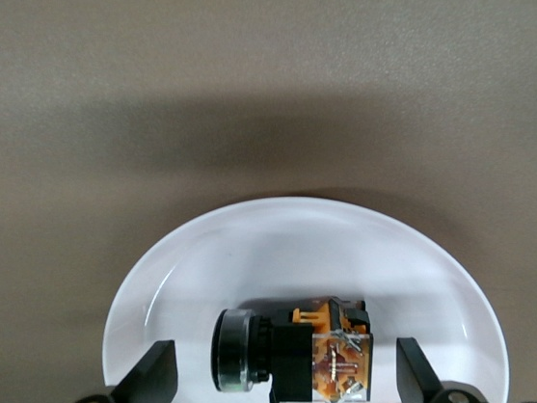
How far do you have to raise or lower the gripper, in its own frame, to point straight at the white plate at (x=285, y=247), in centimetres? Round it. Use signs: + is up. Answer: 4
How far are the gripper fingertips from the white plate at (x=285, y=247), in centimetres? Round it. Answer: 4
